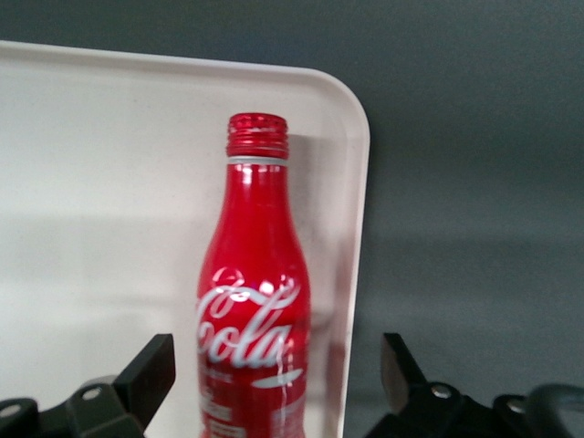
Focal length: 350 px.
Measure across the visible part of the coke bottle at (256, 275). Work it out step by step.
Actual size ≈ 4.5 cm
Edges: (200, 275), (307, 275)
Size in the image = 307 − 200 = 107 px
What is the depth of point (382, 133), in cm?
19.1
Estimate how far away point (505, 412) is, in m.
0.086
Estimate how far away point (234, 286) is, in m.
0.135
